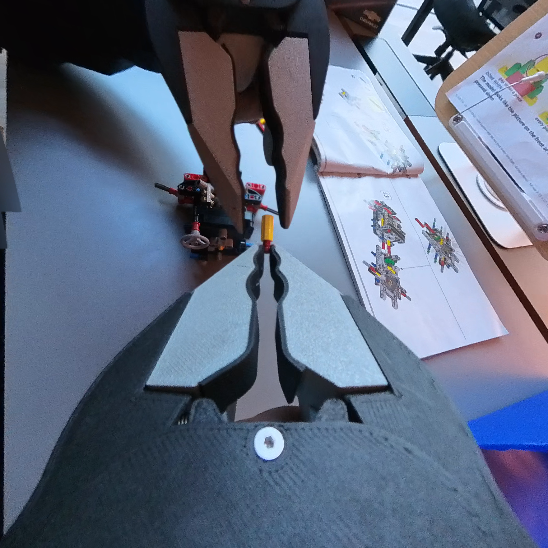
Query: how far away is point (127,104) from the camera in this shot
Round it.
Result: About 0.30 m.
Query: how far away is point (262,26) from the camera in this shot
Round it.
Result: About 0.13 m.
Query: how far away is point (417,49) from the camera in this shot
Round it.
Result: About 2.29 m.
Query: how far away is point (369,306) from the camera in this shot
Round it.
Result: About 0.29 m.
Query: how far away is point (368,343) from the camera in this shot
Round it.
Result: About 0.08 m.
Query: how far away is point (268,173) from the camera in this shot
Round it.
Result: About 0.32 m.
